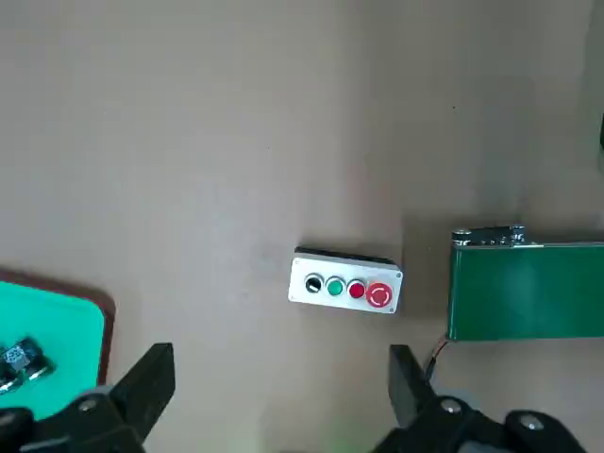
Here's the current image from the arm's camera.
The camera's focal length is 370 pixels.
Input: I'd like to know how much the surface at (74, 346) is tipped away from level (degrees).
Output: 1
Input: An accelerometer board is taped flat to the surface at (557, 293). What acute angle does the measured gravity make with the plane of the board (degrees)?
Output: 90
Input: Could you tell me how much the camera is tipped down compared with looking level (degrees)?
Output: 79
